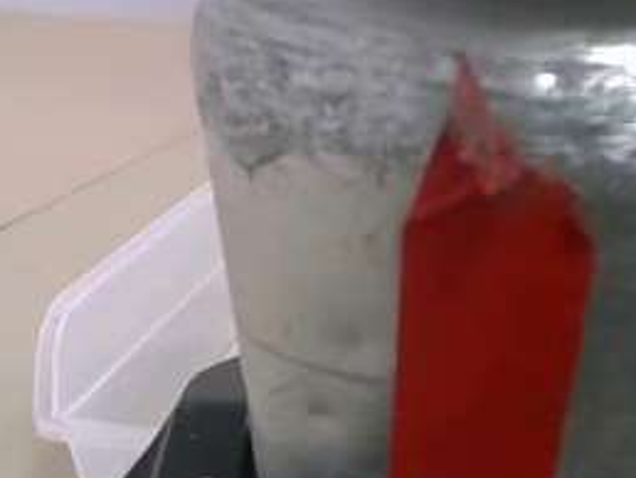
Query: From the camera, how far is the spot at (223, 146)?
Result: 6.3 cm
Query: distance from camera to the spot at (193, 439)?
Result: 7.3 cm
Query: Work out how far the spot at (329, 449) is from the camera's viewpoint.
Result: 6.1 cm
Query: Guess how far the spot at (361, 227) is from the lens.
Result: 5.7 cm
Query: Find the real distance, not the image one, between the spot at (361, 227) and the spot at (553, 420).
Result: 1.6 cm
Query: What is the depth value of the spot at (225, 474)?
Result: 7.0 cm
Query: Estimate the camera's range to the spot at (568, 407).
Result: 5.5 cm
